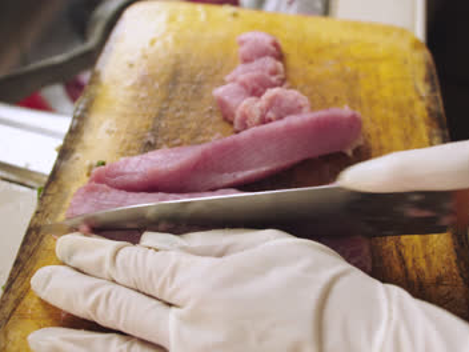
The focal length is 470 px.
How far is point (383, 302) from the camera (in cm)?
20.9
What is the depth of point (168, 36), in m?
0.338
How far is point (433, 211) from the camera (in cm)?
22.0
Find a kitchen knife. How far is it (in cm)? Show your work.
Position in the image: (285, 212)
Endpoints: (53, 224), (453, 212)
Size in the image = √((453 − 53)² + (224 − 212)²) = 400 px
True size ≈ 20.0 cm
Depth = focal length × true size ÷ size in the image = 470 × 20.0 ÷ 400 = 23.5 cm
